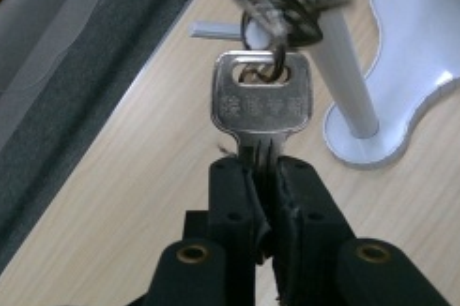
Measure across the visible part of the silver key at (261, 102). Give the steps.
True size: about 3.5 cm
Edge pixels: (261, 51), (261, 175)
Apparent size = 175 - 51 = 124 px
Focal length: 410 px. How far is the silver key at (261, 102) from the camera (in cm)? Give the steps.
Distance from the camera = focal length * true size / apparent size = 410 * 3.5 / 124 = 11.6 cm
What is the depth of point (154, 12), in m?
1.443
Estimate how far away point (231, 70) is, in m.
0.111
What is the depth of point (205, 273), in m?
0.067
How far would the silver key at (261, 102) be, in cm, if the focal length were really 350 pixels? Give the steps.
Distance from the camera = focal length * true size / apparent size = 350 * 3.5 / 124 = 9.9 cm
